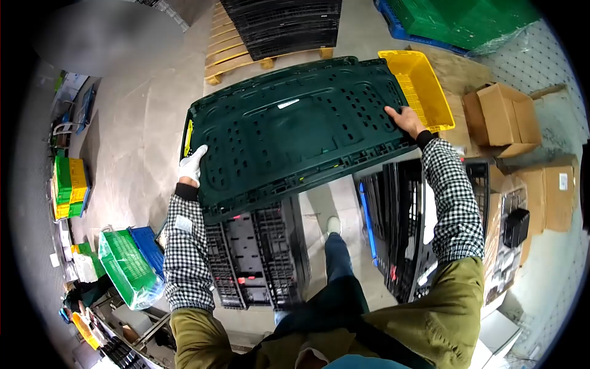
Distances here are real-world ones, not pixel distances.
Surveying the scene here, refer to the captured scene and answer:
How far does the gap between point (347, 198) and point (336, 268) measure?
0.631 metres

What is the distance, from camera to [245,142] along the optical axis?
442 millimetres

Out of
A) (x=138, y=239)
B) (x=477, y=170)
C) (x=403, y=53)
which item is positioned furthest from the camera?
(x=138, y=239)

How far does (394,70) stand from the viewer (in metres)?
1.112

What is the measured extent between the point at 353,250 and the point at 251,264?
0.834 metres

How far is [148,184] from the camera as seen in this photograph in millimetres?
1346

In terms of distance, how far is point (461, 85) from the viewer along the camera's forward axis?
102.4 cm

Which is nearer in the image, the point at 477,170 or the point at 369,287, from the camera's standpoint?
the point at 477,170

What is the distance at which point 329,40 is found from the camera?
998 mm

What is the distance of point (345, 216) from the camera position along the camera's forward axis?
4.222ft

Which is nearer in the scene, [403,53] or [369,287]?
[403,53]

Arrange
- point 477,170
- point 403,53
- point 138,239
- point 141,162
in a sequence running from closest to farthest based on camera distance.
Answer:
point 477,170
point 403,53
point 138,239
point 141,162

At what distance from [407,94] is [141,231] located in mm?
2627

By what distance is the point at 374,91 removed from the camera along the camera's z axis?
497 millimetres

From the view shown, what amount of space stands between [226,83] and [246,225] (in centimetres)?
130.3

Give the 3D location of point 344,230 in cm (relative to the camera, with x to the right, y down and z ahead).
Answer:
(28.1, 30.2, 129.7)

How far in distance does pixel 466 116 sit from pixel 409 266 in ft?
4.457

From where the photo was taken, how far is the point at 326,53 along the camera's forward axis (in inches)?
45.50

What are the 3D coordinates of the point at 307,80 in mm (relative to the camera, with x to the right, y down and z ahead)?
(9, -330, 526)

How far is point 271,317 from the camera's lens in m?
1.150

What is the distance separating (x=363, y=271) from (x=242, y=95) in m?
1.392

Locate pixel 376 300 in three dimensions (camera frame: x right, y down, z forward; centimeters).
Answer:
(60.5, 95.4, 131.6)
